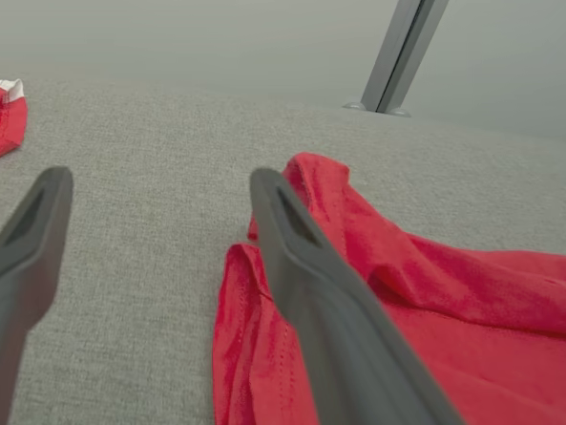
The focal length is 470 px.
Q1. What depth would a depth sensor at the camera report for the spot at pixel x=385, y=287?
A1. 242 mm.

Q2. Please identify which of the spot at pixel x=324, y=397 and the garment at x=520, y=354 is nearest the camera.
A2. The spot at pixel x=324, y=397.

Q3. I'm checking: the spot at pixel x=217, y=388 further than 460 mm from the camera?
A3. No.

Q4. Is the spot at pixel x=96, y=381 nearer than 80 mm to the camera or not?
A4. No.

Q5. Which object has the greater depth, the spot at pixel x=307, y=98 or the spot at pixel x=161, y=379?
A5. The spot at pixel x=307, y=98.

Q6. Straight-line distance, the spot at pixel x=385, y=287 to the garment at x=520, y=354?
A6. 62 mm.

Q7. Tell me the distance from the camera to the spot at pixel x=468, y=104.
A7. 774 mm.

